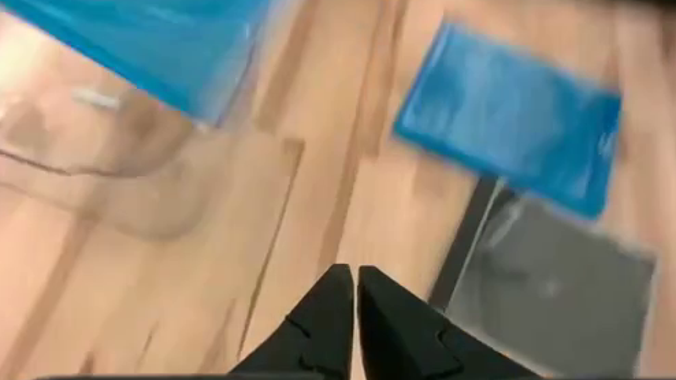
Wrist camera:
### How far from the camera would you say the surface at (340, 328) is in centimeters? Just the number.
7.1

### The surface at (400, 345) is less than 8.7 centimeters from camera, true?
Yes

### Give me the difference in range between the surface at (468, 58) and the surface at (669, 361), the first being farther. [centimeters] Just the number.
10.2

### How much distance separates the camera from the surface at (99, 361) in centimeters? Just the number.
25.8

